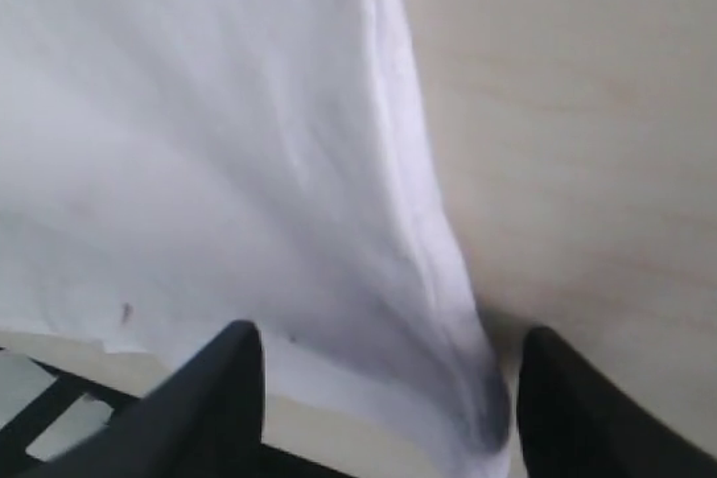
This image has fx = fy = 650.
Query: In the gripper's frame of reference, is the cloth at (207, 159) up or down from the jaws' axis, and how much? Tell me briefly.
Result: It's 3.2 centimeters up in the gripper's frame.
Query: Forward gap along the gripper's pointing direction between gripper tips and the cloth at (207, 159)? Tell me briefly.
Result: About 2.7 centimeters along the axis.
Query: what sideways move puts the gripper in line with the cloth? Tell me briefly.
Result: Approximately 3.9 centimeters to the left.
